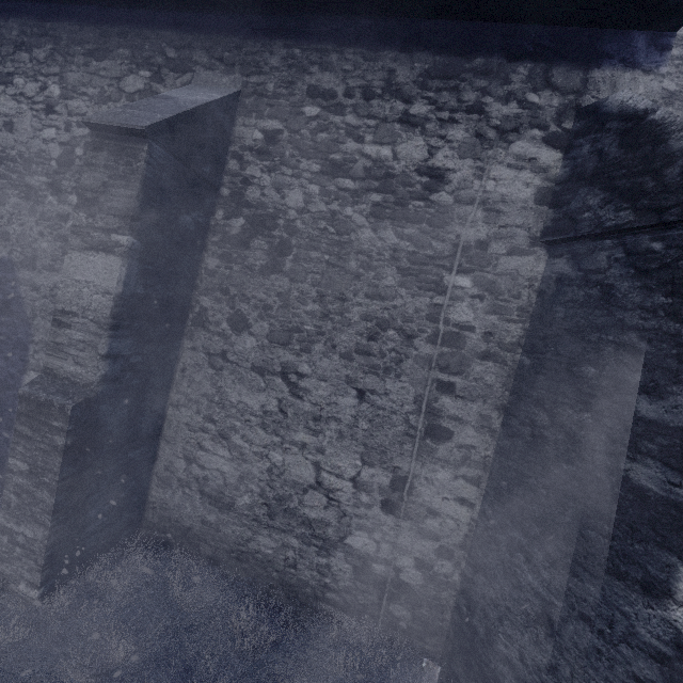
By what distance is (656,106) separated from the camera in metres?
2.66

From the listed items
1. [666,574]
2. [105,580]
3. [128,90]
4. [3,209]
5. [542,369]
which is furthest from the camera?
[3,209]

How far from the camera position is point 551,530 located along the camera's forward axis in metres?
2.84

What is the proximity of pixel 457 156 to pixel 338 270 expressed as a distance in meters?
1.70

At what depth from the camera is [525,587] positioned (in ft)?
9.62

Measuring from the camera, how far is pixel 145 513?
429 cm

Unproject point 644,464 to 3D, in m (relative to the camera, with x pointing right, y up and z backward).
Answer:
(2.08, -0.85, -2.35)

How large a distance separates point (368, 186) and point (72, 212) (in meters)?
3.94

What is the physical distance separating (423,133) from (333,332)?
2.32 metres

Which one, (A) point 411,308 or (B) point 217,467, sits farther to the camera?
(B) point 217,467

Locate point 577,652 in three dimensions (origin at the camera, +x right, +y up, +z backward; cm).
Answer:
(173, -228, -250)

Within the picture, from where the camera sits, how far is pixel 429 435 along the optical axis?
3.61 meters

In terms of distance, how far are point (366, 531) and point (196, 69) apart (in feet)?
18.9

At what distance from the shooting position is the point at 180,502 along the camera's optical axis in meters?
4.19

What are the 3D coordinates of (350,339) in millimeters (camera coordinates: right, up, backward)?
(100, 18, -3777)

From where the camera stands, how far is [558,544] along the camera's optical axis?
2762 mm

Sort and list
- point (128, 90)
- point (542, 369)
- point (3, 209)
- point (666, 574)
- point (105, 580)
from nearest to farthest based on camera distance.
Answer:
point (666, 574)
point (542, 369)
point (105, 580)
point (128, 90)
point (3, 209)

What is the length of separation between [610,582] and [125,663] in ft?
13.0

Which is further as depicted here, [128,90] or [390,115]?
[128,90]

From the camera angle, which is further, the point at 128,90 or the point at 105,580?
the point at 128,90

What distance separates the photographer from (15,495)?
316 centimetres

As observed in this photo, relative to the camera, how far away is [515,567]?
3.04 meters

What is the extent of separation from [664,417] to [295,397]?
3.14 m
